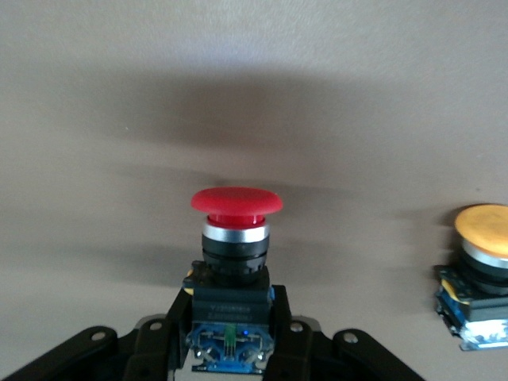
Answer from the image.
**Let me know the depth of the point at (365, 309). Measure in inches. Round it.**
8 in

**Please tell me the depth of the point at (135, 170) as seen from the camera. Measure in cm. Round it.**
16 cm

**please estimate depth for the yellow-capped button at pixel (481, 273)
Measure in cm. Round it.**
16 cm

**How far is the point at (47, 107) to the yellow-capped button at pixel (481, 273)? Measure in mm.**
233 mm

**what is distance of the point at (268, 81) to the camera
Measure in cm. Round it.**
14 cm

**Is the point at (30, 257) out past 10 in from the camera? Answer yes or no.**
no

